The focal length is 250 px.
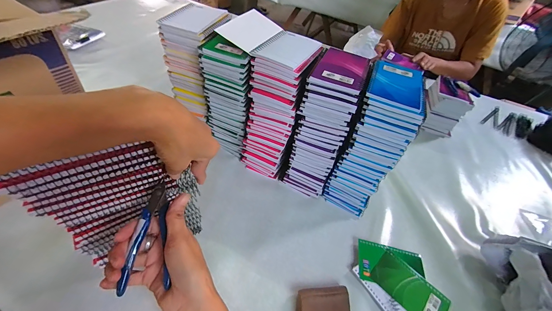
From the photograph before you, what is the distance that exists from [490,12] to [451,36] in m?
0.14

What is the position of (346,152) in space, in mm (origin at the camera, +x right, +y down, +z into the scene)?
(134, -6, 476)

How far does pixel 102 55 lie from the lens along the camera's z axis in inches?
34.61

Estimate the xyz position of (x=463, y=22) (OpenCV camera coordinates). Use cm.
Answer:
(79.2, -56.2, 105.2)

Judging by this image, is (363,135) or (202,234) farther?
(202,234)

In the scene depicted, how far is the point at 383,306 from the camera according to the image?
429 mm

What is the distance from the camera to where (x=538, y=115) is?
92.9cm

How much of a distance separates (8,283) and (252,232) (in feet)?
1.28

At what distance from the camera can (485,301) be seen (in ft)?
1.54

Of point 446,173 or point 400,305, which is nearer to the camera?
point 400,305

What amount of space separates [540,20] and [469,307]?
182.4 centimetres

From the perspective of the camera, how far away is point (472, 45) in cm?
104.6

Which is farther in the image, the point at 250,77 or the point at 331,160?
the point at 331,160

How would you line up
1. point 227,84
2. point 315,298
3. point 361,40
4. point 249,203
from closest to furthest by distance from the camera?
point 315,298, point 227,84, point 249,203, point 361,40

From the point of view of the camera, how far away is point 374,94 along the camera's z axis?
1.243 feet

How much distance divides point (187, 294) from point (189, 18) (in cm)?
47.9

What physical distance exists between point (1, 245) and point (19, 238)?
0.079 ft

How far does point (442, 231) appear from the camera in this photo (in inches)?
21.84

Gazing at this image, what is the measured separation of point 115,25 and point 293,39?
933 millimetres

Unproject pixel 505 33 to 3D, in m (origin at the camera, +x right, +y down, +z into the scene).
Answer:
(1.451, -0.767, 1.569)

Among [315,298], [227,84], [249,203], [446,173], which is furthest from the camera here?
[446,173]

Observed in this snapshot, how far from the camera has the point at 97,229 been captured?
0.32 m

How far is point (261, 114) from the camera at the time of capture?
1.604 feet
